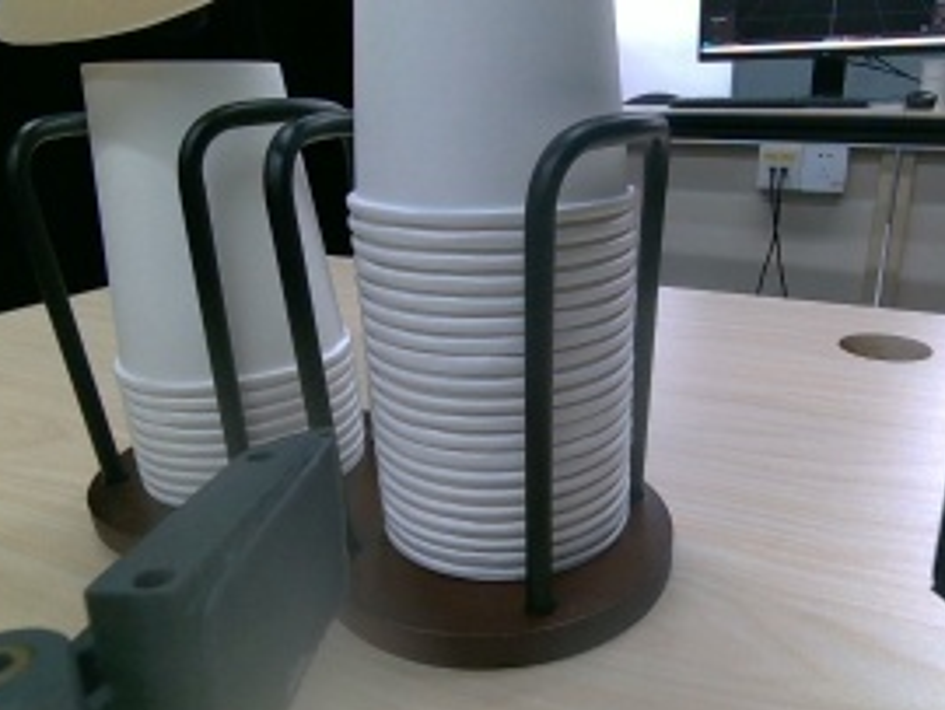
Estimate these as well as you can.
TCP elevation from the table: 0.084 meters
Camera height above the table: 0.135 meters
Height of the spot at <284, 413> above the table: 0.041 meters
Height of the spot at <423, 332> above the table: 0.081 meters
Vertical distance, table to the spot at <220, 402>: 0.052 meters
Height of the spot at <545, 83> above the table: 0.135 meters
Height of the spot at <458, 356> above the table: 0.076 meters
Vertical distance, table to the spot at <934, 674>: 0.000 meters
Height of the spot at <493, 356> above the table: 0.076 meters
